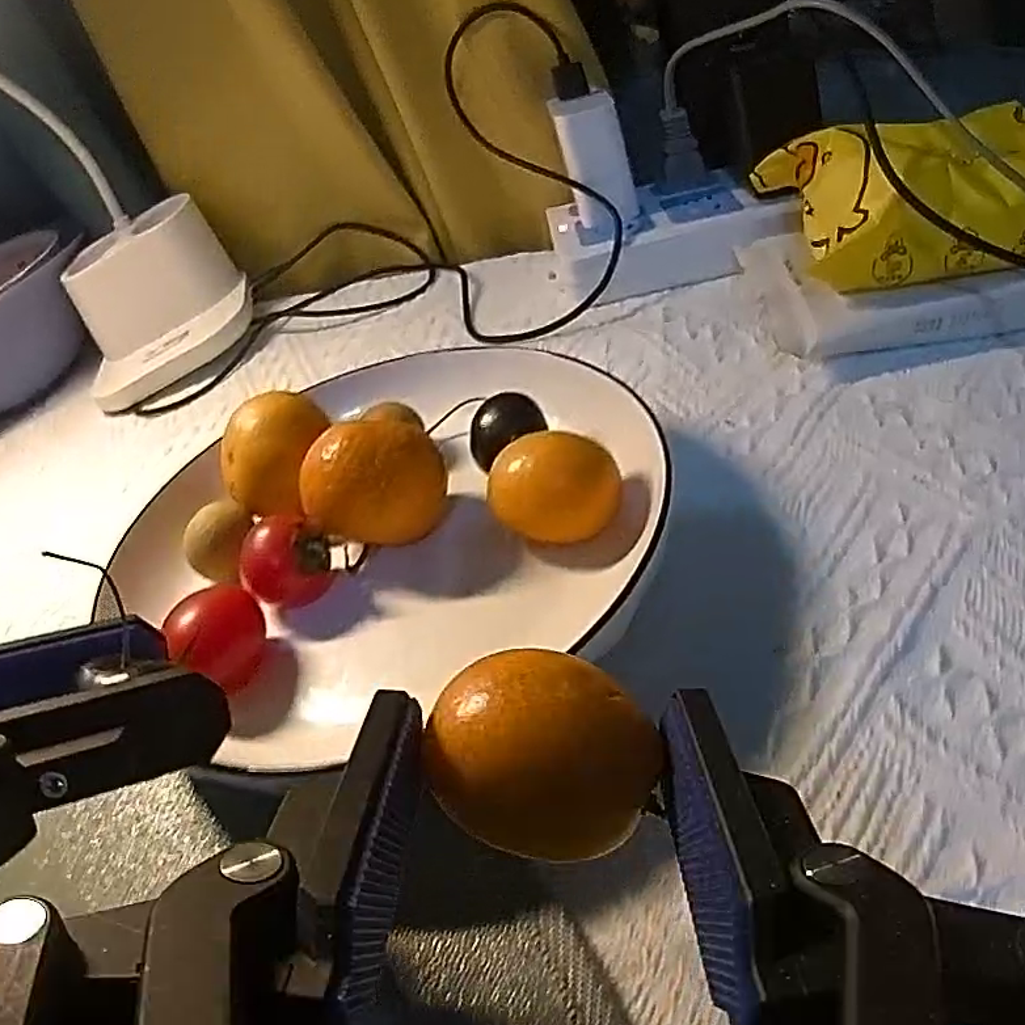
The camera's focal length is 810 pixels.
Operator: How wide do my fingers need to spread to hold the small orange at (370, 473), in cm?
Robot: 4.3 cm
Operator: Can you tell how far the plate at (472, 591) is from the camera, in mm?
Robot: 227 mm
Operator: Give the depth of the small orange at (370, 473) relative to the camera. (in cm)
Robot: 22.1 cm
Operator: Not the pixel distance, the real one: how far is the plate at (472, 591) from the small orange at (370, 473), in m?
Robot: 0.044 m
